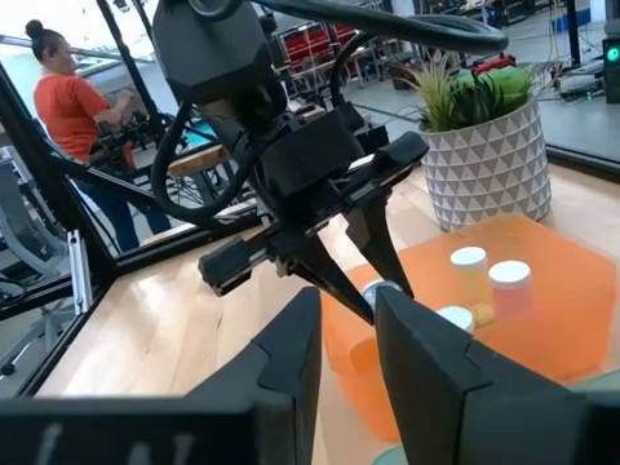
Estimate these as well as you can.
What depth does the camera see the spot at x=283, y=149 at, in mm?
about 242 mm
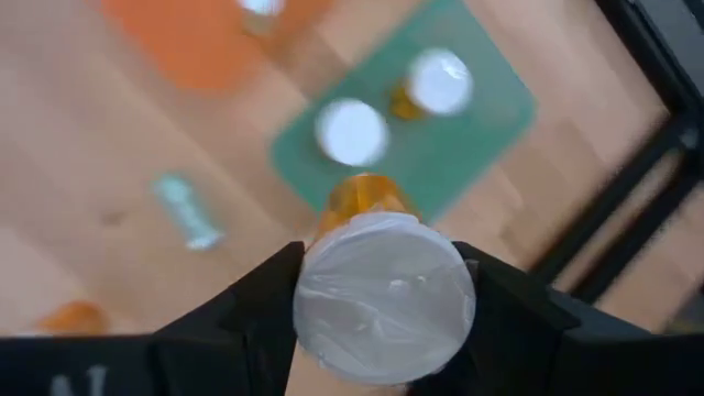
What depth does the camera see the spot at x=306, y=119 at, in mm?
about 313 mm
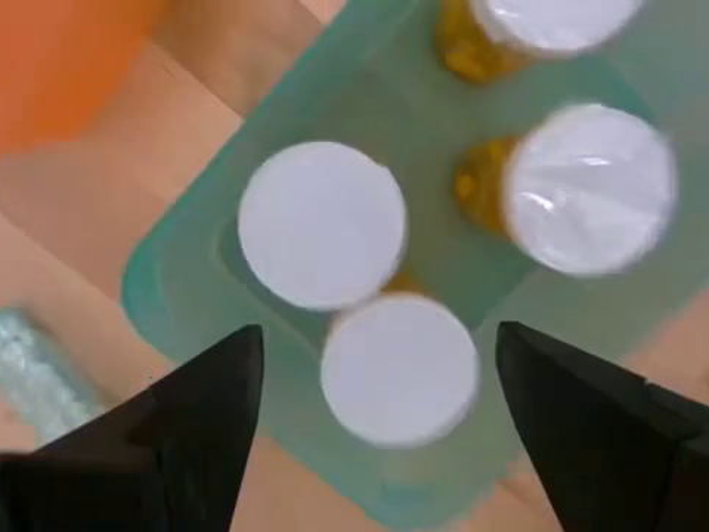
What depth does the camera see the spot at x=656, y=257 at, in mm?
about 208 mm
